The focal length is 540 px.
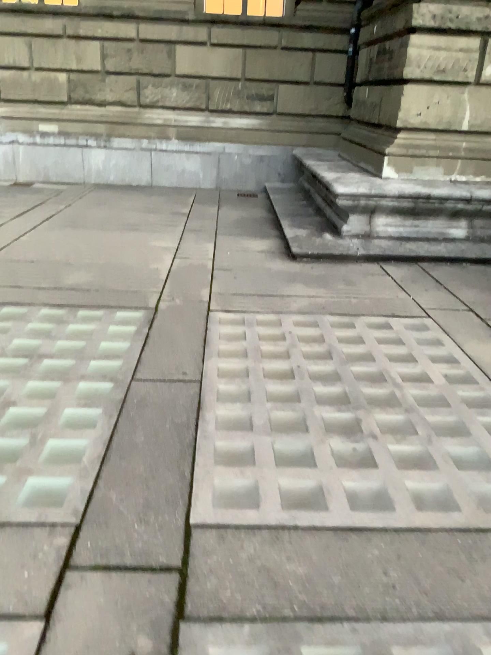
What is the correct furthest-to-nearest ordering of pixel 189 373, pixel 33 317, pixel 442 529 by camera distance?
1. pixel 33 317
2. pixel 189 373
3. pixel 442 529

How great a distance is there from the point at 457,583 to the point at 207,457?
3.60 feet

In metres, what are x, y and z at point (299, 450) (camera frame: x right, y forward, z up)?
(0.25, 2.50, -0.60)

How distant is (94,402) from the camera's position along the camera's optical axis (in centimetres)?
280

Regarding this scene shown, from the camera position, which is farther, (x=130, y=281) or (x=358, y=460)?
(x=130, y=281)

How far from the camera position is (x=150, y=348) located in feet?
11.3

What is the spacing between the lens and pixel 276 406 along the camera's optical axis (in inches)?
113

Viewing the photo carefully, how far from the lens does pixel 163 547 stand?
1.91 metres

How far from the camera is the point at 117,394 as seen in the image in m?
2.88

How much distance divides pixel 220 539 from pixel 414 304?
2.99m

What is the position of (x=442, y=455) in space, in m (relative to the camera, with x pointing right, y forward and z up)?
(0.91, 2.49, -0.62)

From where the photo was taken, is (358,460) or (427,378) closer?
(358,460)

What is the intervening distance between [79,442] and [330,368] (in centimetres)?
155

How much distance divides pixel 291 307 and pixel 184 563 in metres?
2.64

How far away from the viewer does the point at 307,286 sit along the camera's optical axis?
4742mm

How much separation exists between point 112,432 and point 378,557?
1.30 meters

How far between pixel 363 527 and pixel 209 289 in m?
2.80

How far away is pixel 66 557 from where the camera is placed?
6.00ft

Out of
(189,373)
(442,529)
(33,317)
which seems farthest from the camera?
(33,317)

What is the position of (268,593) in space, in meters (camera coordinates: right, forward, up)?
(0.08, 1.73, -0.87)

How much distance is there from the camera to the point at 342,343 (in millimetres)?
3666

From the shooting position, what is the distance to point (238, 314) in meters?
4.03

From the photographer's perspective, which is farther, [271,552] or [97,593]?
[271,552]
